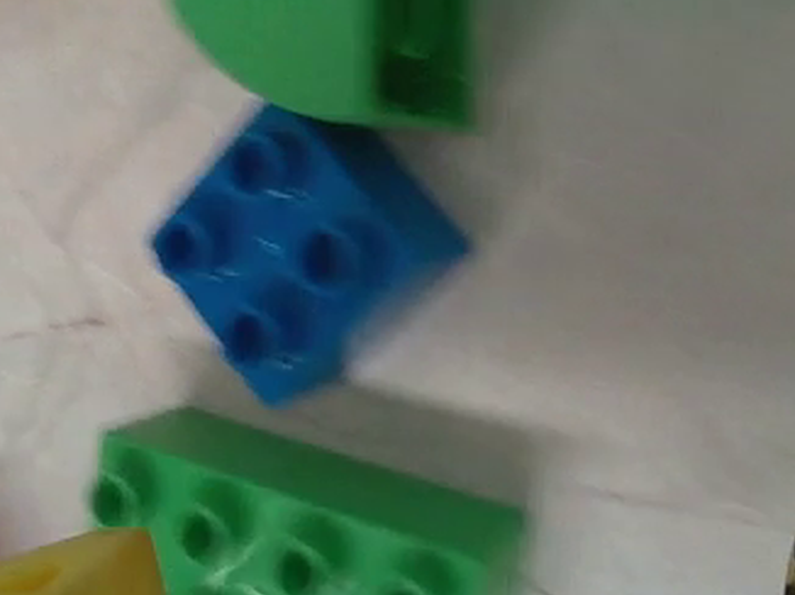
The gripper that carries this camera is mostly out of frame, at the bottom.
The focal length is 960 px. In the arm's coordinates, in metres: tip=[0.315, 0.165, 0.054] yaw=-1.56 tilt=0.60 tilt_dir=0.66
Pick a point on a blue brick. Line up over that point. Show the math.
Blue brick: pixel (310, 252)
Going straight down, the gripper lands at: (589, 471)
Gap right in the picture: about -0.031 m
Gap up in the picture: about 0.031 m
Picture right, in the arm's axes = (cos(yaw), sin(yaw)) = (cos(-1.56), sin(-1.56)) = (0.011, -1.000)
Picture up, in the arm's axes = (-sin(yaw), cos(yaw)) = (1.000, 0.011)
Move = gap right * picture right + gap up * picture up = -0.031 * (0.011, -1.000) + 0.031 * (1.000, 0.011) = (0.031, 0.031) m
Target = tip + move = (0.315, 0.165) + (0.031, 0.031) = (0.346, 0.196) m
Distance to move = sqrt(0.031^2 + 0.031^2) = 0.044 m
Lined up before the move (within 0.02 m)? 0.044 >= 0.02, so no
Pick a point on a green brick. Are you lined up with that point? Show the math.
Green brick: pixel (310, 581)
Going straight down, the gripper lands at: (589, 471)
Gap right in the picture: about -0.034 m
Gap up in the picture: about -0.014 m
Picture right, in the arm's axes = (cos(yaw), sin(yaw)) = (cos(-1.56), sin(-1.56)) = (0.011, -1.000)
Picture up, in the arm's axes = (-sin(yaw), cos(yaw)) = (1.000, 0.011)
Move = gap right * picture right + gap up * picture up = -0.034 * (0.011, -1.000) + (-0.014) * (1.000, 0.011) = (-0.014, 0.034) m
Target = tip + move = (0.315, 0.165) + (-0.014, 0.034) = (0.301, 0.199) m
Distance to move = sqrt((-0.014)^2 + 0.034^2) = 0.037 m
Lined up (within 0.02 m)? 0.037 >= 0.02, so no
